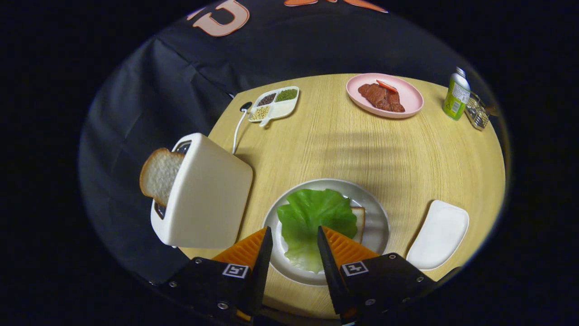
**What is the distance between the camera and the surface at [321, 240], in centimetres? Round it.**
12 centimetres

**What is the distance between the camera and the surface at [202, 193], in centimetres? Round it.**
20 centimetres

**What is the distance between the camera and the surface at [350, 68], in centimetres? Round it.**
42 centimetres

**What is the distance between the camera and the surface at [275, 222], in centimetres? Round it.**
24 centimetres

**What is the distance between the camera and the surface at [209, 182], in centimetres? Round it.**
21 centimetres

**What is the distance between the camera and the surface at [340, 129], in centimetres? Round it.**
30 centimetres

